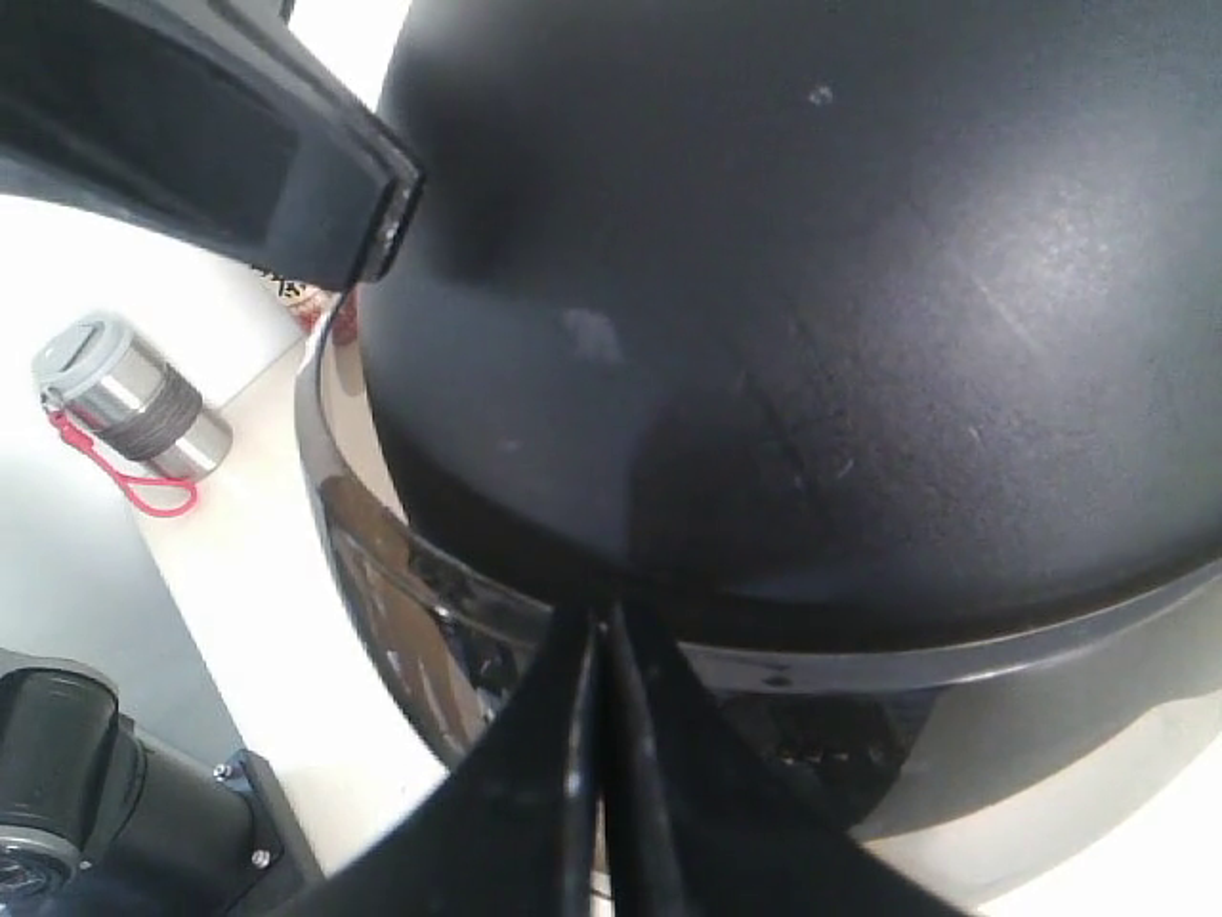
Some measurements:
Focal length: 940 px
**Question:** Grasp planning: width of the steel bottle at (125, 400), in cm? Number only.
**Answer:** 8.1

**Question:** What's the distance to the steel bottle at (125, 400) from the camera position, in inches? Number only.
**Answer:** 29.8

